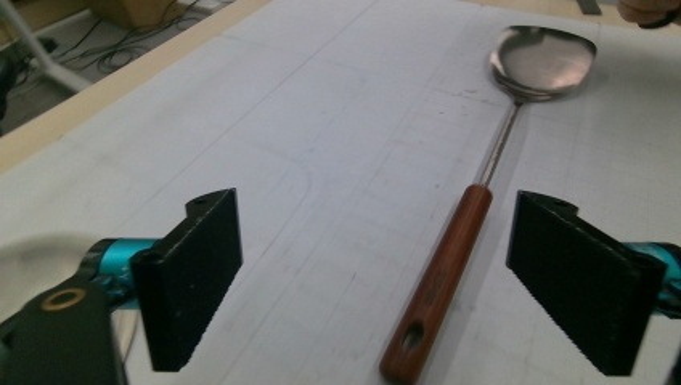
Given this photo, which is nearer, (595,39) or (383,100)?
(383,100)

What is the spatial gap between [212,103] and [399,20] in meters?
0.252

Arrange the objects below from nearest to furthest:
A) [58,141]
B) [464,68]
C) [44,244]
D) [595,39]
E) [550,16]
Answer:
[44,244]
[58,141]
[464,68]
[595,39]
[550,16]

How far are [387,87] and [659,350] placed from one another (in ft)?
0.864

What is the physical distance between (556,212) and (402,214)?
0.487 ft

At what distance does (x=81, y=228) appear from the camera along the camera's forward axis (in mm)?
234

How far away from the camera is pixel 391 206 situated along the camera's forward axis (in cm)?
23.6

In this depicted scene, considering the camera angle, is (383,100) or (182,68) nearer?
(383,100)

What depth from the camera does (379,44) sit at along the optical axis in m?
0.387

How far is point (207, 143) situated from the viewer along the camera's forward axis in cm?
28.6

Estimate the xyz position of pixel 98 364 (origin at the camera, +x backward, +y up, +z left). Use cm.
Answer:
(-4.5, -2.3, 3.2)

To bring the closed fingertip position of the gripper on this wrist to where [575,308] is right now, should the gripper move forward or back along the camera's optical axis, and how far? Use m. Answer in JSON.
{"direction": "back", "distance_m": 0.038}

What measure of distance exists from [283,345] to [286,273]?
41 mm

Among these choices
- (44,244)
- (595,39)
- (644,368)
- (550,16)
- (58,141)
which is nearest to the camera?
(644,368)

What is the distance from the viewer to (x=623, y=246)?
0.228 ft

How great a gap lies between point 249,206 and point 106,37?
7.367ft

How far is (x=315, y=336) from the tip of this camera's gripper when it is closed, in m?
0.099

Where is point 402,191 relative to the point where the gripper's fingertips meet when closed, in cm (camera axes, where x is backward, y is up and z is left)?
(-13.1, 0.8, -3.3)

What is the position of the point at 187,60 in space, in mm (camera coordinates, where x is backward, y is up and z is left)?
(-381, 146, 169)

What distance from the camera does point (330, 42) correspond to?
1.290 feet

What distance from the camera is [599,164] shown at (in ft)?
0.833

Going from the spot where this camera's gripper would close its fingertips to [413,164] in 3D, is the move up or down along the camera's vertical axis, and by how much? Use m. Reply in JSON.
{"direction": "up", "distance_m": 0.029}

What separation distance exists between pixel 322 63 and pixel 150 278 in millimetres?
335

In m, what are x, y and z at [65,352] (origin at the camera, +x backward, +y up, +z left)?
(-0.048, -0.022, 0.038)

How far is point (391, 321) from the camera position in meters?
0.186

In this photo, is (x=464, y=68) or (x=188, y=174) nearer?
(x=188, y=174)

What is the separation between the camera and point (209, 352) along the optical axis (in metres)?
0.179
